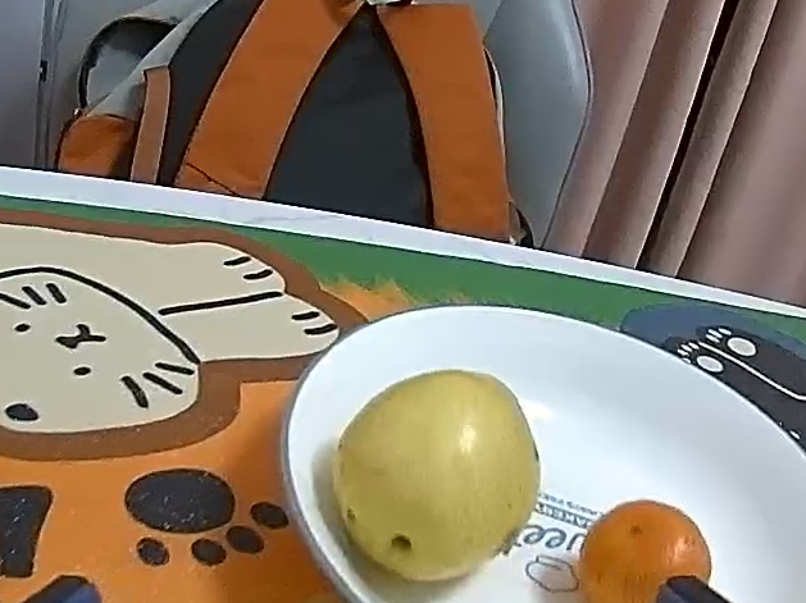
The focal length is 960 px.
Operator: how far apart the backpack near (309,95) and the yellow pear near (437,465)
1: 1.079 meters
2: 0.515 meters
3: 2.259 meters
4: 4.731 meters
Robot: 2: 0.515 meters
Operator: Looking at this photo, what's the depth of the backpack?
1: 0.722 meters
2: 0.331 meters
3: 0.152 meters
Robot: 1: 0.722 meters
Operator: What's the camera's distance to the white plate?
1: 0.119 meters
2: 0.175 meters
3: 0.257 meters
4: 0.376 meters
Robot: 4: 0.376 meters
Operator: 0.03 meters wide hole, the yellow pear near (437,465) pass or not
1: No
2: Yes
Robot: 1: No
